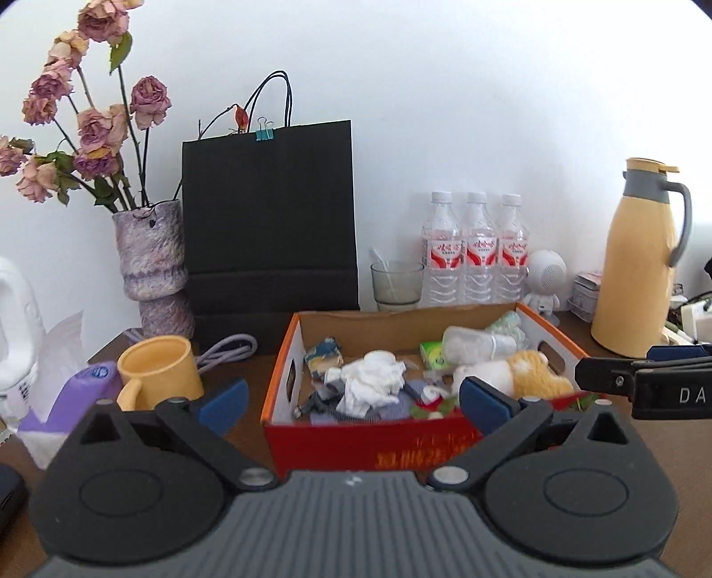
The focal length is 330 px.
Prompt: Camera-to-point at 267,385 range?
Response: Approximately 41.2 cm

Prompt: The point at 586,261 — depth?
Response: Approximately 56.9 cm

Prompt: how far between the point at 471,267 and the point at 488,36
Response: Approximately 43.8 cm

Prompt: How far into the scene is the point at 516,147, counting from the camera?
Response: Approximately 49.9 cm

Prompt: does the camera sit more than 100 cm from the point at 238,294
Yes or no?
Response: No

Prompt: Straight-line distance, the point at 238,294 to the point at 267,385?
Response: Approximately 14.3 cm

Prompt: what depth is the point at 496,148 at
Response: Approximately 50.1 cm

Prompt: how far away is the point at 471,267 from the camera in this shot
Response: Approximately 51.8 cm

